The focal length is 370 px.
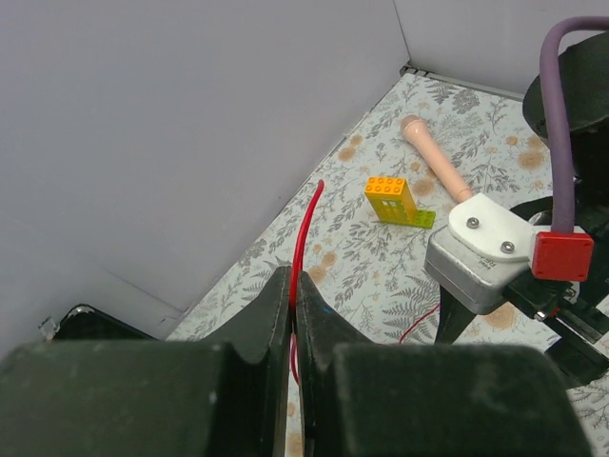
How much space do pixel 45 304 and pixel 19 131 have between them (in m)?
0.29

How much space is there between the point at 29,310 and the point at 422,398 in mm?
750

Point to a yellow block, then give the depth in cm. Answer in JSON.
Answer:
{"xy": [390, 199], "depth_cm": 61.8}

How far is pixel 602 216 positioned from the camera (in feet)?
0.68

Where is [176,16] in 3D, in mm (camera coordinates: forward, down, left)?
(553, -322, 180)

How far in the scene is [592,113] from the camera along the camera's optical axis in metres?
0.17

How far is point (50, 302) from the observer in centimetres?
63.1

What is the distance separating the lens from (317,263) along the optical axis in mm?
730

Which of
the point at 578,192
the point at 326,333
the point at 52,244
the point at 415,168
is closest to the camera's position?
the point at 326,333

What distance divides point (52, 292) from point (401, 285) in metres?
0.59

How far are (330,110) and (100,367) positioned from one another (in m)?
0.84

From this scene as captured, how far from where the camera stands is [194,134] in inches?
25.74

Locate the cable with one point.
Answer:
(303, 229)

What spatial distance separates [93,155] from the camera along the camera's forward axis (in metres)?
0.57

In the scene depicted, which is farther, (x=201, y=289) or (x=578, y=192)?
(x=201, y=289)

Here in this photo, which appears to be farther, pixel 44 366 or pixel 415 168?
pixel 415 168

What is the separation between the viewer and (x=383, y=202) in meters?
0.63

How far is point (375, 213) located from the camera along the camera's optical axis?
727 mm

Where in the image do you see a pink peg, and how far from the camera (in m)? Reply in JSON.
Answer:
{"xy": [433, 162], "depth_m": 0.687}

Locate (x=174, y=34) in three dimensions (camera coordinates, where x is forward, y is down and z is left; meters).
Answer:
(0.563, -0.300, 0.186)
